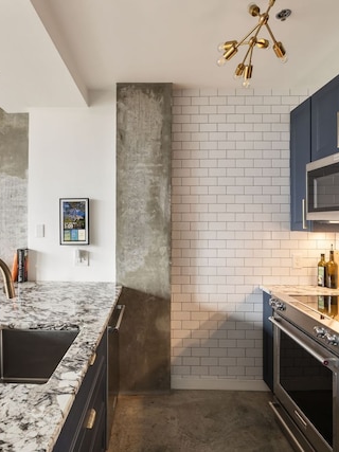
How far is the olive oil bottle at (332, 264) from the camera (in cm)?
251.4
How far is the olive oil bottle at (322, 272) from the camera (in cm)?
256.1
